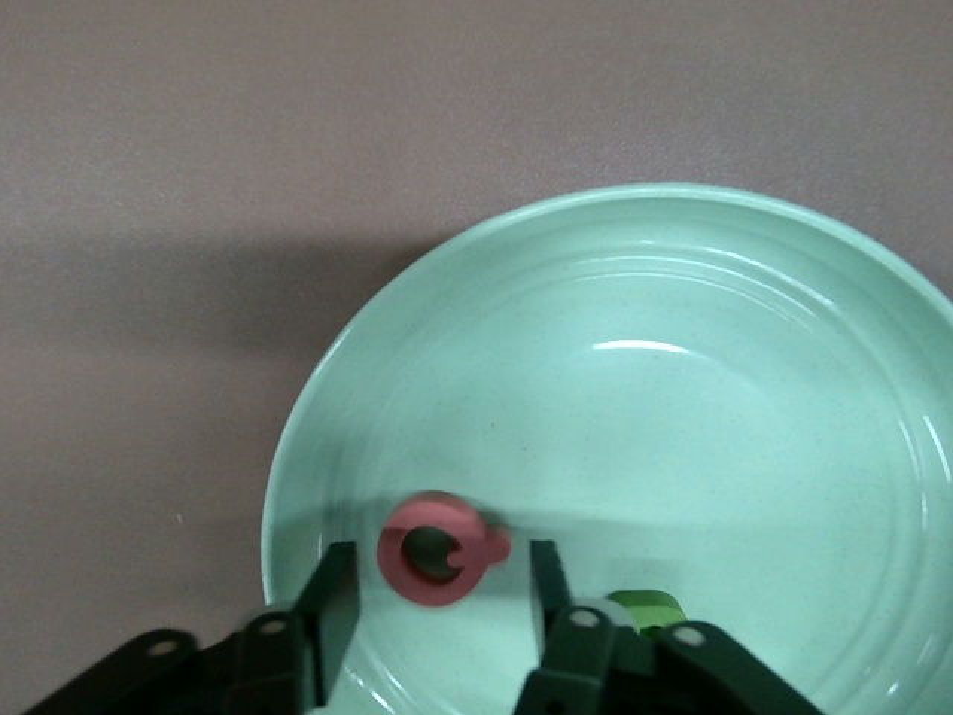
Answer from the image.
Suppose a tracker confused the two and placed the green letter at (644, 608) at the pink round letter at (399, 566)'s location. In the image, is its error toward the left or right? Left.
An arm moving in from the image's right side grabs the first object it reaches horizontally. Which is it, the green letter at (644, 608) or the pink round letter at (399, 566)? The green letter.
